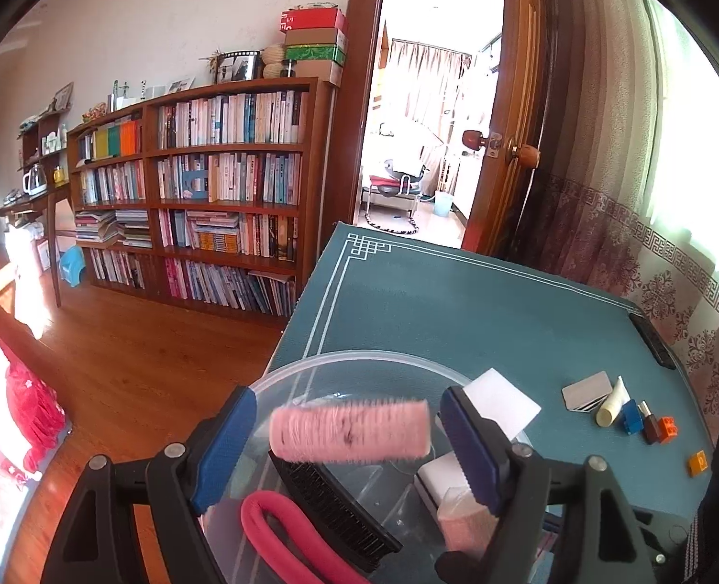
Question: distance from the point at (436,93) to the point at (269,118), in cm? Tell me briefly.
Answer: The point at (269,118) lies at a distance from the point at (436,93) of about 380 cm.

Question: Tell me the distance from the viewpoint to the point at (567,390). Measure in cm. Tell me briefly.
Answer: Looking through the camera, the point at (567,390) is about 25 cm away.

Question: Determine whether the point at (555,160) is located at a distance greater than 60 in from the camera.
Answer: nope

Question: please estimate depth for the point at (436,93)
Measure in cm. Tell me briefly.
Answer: The estimated depth of the point at (436,93) from the camera is 357 cm.

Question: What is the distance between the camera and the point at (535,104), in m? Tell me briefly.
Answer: Along the camera's viewing axis, the point at (535,104) is 0.65 m out.

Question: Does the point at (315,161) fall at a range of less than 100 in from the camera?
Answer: yep

